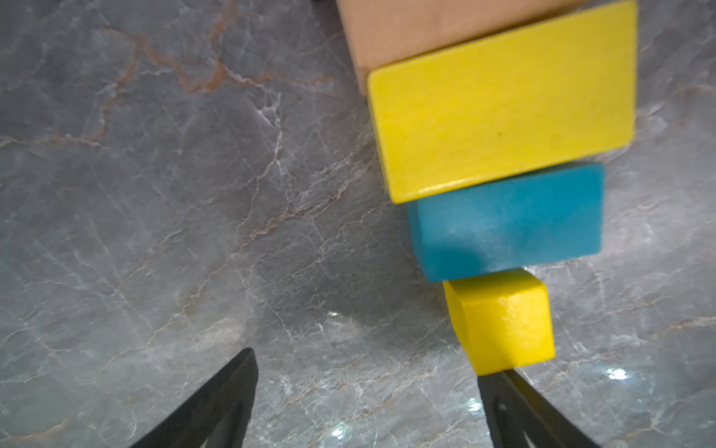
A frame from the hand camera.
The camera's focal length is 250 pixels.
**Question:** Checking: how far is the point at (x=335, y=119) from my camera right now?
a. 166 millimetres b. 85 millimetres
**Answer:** b

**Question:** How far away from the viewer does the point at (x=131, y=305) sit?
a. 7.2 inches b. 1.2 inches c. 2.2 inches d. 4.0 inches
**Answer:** d

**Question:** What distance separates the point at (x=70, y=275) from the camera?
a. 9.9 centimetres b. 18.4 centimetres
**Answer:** a

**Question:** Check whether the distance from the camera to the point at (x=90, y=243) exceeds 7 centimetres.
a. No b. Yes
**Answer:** b

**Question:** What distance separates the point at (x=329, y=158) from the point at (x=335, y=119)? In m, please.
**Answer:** 0.012 metres.

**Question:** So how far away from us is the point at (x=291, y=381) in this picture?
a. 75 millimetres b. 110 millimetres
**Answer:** b

